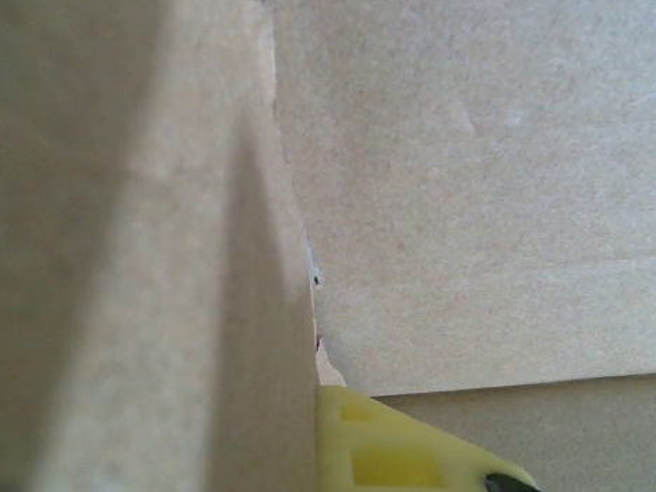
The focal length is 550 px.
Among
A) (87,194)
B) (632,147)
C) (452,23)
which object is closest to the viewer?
(87,194)

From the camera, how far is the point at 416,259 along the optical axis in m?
0.150

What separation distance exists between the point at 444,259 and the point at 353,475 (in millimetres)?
91

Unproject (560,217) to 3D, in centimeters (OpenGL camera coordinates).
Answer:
(6.0, 0.8, -14.4)

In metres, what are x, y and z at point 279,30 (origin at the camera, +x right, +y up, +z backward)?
(-0.010, 0.044, -0.108)

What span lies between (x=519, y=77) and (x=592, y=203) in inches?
1.69

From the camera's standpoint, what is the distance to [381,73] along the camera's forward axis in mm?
117

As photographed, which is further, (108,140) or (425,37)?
(425,37)

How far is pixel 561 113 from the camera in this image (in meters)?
0.126

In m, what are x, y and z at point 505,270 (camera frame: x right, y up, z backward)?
(0.049, -0.007, -0.153)

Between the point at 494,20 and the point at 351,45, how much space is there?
0.030 metres

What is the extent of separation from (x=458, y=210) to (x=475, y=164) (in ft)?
0.045

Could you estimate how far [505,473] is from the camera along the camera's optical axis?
6.6 cm

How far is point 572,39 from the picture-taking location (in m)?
0.114

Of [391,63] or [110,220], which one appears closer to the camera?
[110,220]

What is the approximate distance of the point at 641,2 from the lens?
0.108 m

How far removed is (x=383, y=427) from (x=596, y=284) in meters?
0.106

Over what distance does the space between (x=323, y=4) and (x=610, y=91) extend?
6.7 centimetres

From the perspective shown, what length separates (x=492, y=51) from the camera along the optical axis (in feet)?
0.377

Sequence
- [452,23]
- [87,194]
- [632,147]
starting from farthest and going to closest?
[632,147] > [452,23] > [87,194]

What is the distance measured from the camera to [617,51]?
0.116 metres

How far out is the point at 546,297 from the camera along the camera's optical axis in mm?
159
